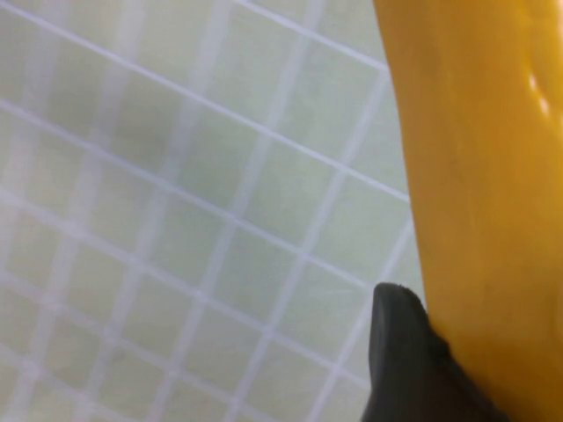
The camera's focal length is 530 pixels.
**Tell me the distance from the viewpoint to the spot at pixel <334, 335>.
A) 15.8 centimetres
B) 85.9 centimetres
C) 48.9 centimetres
D) 27.8 centimetres**
D) 27.8 centimetres

**how far away is the spot at pixel <303, 327> from the camera in this shot
A) 15.8 centimetres
B) 28.1 centimetres**
B) 28.1 centimetres

**Please estimate how far the spot at pixel <191, 309> lies from the spot at pixel <303, 327>.
A) 4.2 centimetres
B) 6.4 centimetres**
B) 6.4 centimetres

**Distance of the spot at pixel <295, 401> from the lens?
A) 48.9 centimetres
B) 29.2 centimetres
C) 82.0 centimetres**
B) 29.2 centimetres

**Estimate the distance from the camera to the spot at pixel <191, 309>.
A) 17.2 centimetres
B) 29.6 centimetres
C) 10.0 centimetres**
B) 29.6 centimetres

**What depth would a depth sensor at the camera report for the spot at pixel <113, 383>?
A) 32.1 centimetres
B) 68.2 centimetres
C) 15.1 centimetres
D) 145.0 centimetres**
A) 32.1 centimetres

**Judging from the image, how far is the spot at pixel <113, 383> from the spot at pixel <295, 401>?
A) 11.1 centimetres
B) 3.2 centimetres
C) 6.0 centimetres
D) 20.8 centimetres**
A) 11.1 centimetres

